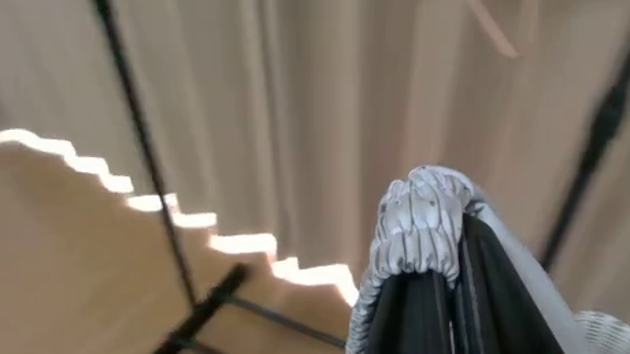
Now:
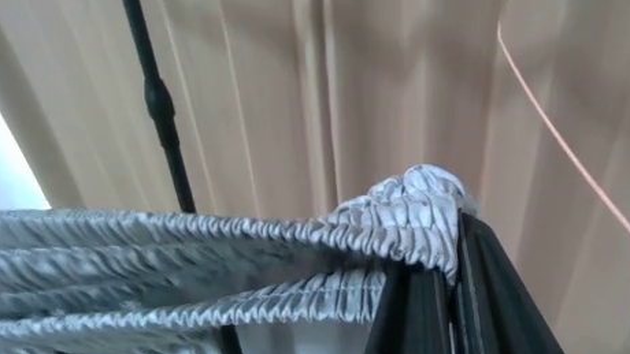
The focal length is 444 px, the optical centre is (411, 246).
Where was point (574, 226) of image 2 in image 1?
[494, 114]
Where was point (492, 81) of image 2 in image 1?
out of view
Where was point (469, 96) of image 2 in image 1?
out of view
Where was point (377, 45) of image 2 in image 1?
out of view
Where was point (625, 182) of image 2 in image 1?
[537, 71]
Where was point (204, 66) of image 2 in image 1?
out of view
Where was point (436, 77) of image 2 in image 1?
out of view
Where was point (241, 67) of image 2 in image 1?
out of view
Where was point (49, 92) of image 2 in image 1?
out of view
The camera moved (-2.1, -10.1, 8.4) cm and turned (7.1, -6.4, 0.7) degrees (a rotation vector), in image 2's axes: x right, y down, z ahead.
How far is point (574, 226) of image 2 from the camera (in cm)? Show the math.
Match in image 1: (494, 114)
Lens distortion: small
Without the rotation = (494, 114) rotated by (-7.1, 6.4, -0.7) degrees = (542, 168)
Shift in y = 168 − 226 = -58 px
Pixels from centre = 168 − 246 = -78 px
Depth = (focal length × move down − pixels from centre × move ahead) / shift = (444 × (-10.1) − (-78) × 8.4) / (-58) = (-4484.4 − (-655.2)) / (-58) = -3829.2 / (-58) = 66.0 cm
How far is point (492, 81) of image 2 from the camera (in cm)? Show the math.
Match in image 1: out of view, so can't triangulate
Estimated depth ≈ 56.6 cm
